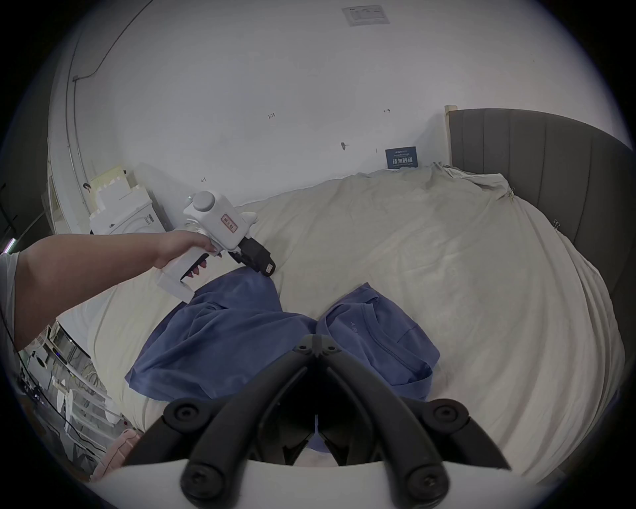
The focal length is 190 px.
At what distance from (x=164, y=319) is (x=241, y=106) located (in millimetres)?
1119

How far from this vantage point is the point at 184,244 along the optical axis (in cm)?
25.2

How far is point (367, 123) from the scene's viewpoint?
31.95 inches

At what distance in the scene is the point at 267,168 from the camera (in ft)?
3.383

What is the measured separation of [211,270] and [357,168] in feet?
2.904

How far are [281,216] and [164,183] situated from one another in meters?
1.318

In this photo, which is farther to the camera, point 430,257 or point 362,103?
point 362,103

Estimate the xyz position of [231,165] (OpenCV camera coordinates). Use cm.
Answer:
(-55.6, -57.4, 103.6)

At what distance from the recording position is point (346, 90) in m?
0.718

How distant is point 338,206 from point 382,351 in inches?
19.64

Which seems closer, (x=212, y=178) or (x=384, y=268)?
(x=384, y=268)

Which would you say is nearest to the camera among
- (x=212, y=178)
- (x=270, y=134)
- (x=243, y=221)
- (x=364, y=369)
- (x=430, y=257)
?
(x=364, y=369)

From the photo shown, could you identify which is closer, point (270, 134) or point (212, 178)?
point (270, 134)

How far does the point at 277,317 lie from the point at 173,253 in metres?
0.199

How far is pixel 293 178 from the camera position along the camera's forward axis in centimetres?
105.1

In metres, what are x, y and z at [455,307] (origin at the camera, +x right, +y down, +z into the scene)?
(0.204, 0.077, 0.224)

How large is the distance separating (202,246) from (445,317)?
0.394m

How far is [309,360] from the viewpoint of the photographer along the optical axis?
8.2cm

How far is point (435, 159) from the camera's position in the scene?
846mm

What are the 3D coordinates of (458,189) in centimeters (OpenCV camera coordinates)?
(45.4, -21.1, 47.6)

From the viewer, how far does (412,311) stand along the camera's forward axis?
9.73 inches

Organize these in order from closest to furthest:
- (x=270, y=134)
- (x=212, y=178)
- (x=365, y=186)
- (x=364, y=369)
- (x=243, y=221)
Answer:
(x=364, y=369) < (x=243, y=221) < (x=365, y=186) < (x=270, y=134) < (x=212, y=178)

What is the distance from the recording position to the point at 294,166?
1.010 m
